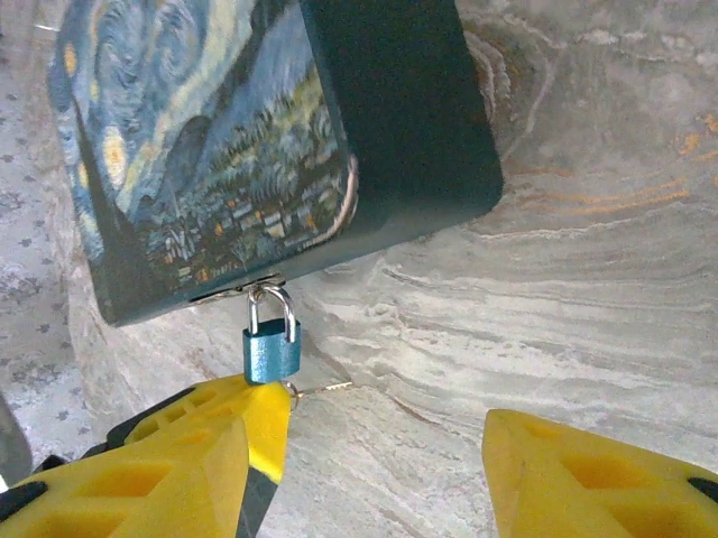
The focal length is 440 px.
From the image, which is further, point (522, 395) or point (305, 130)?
point (522, 395)

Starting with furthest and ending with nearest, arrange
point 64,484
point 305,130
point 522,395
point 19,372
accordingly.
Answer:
1. point 19,372
2. point 522,395
3. point 305,130
4. point 64,484

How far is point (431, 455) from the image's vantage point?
179mm

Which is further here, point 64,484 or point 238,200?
point 238,200

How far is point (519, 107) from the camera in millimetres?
135

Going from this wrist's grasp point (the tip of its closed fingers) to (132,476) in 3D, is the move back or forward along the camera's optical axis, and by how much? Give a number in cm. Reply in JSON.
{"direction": "back", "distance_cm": 2.1}

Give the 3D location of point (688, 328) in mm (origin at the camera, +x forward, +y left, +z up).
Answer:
(114, -86, -16)

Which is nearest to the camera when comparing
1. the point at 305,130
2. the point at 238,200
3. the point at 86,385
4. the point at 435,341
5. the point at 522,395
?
the point at 305,130

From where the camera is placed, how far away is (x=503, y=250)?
14.6cm

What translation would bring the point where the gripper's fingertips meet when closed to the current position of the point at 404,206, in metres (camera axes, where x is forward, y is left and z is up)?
(0.007, -0.009, 0.050)

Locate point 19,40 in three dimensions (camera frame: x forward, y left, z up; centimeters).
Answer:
(49.6, 38.9, 26.1)

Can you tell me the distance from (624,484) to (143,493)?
0.079 meters

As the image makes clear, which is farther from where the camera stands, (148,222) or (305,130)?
(148,222)

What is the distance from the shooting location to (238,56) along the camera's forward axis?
105 millimetres

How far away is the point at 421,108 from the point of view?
109 mm

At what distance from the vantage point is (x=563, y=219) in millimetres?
131

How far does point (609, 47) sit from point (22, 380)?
0.679 metres

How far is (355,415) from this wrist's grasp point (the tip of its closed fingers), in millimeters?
118

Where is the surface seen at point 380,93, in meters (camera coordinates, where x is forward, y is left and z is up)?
(0.097, -0.005, 0.039)

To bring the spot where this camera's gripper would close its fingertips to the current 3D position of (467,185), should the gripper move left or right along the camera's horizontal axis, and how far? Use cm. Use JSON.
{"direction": "right", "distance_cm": 2.9}

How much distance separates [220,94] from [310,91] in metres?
0.034

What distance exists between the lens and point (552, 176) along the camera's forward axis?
132mm

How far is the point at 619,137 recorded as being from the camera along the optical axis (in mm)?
119

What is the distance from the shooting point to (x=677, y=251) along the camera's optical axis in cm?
11.4

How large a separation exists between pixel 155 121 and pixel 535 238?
126 mm

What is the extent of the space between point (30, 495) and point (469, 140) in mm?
123

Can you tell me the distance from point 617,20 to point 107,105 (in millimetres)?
169
